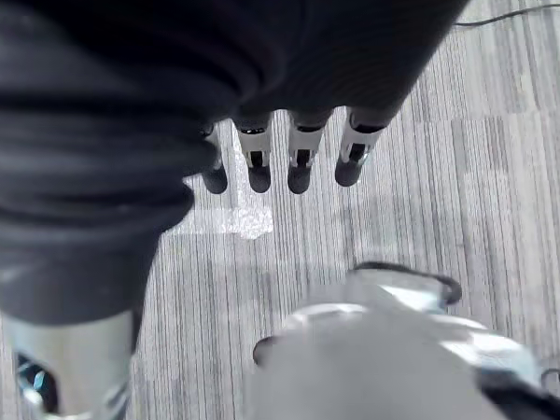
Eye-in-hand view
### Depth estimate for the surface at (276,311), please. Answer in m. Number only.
0.598

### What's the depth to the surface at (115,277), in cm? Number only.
5.5

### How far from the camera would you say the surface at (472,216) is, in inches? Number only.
22.9

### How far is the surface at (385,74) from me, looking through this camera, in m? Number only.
0.081

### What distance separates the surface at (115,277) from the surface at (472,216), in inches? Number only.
25.8

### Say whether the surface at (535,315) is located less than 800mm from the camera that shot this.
yes

